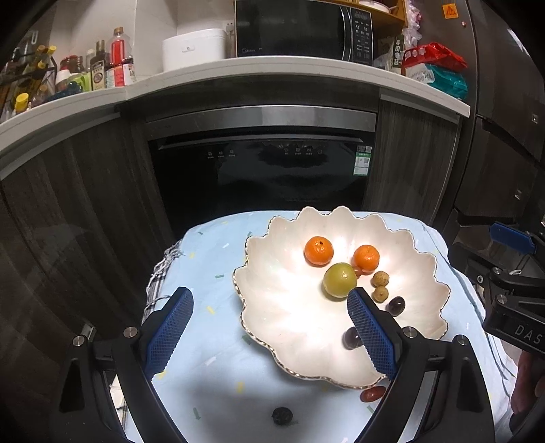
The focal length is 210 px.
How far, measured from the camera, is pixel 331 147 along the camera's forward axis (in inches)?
18.36

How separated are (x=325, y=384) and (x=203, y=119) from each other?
540 mm

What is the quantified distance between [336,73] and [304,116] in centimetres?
13.1

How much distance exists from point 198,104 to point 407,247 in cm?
51.4

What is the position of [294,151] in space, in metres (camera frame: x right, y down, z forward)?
(0.060, -0.197, 0.478)

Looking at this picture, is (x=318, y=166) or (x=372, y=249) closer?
(x=372, y=249)

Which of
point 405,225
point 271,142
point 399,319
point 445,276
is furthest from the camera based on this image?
point 271,142

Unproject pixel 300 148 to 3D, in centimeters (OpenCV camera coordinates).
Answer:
(7.5, -20.3, 47.1)

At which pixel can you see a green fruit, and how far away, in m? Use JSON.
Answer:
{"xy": [340, 280], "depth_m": 0.251}

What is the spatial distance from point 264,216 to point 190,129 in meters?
0.279

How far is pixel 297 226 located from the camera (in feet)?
1.094

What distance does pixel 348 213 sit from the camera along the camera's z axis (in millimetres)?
340

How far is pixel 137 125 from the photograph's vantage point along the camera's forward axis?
15.94 inches

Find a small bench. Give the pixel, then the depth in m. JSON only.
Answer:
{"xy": [218, 340], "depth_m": 0.231}

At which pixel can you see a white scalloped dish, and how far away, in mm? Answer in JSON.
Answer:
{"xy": [272, 300], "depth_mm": 269}

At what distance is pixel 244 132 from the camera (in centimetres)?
44.8

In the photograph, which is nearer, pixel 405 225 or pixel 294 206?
pixel 405 225

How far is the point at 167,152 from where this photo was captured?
0.463 meters

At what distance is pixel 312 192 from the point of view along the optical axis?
54.8 centimetres

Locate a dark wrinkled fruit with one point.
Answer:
[282,415]

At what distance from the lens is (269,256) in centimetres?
29.9
